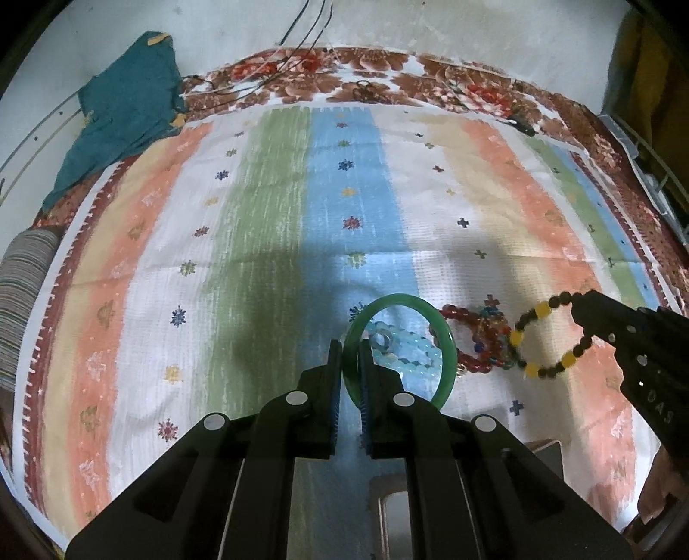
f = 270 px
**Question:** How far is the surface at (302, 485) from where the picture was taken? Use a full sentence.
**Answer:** In camera coordinates, the surface at (302, 485) has a depth of 16.2 cm.

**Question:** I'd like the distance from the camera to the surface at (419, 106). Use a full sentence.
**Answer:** In this image, the depth of the surface at (419, 106) is roughly 49.2 cm.

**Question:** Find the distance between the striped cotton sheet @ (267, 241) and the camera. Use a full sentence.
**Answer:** From the viewpoint of this photo, the striped cotton sheet @ (267, 241) is 28.3 cm away.

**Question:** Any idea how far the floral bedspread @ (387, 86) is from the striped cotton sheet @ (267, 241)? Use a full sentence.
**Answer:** From the floral bedspread @ (387, 86) to the striped cotton sheet @ (267, 241) it is 53.8 cm.

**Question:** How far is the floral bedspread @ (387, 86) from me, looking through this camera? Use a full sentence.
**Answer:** The floral bedspread @ (387, 86) has a depth from the camera of 52.2 cm.

